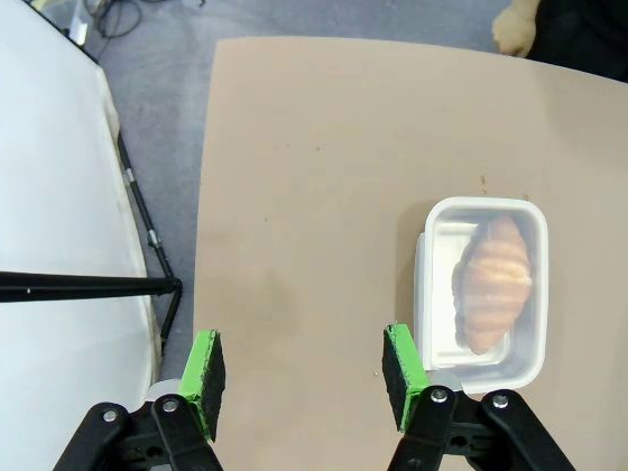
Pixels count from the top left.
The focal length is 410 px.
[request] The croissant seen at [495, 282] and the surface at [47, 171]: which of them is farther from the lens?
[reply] The surface at [47, 171].
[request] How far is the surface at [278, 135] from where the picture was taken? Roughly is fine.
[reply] ~0.44 m.
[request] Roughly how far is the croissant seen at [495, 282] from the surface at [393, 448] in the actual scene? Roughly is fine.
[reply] ~0.21 m.
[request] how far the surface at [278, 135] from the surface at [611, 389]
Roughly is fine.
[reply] ~0.53 m.
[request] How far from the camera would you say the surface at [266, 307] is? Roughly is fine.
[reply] ~0.42 m.
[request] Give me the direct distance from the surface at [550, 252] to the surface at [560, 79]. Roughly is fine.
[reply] ~0.24 m.
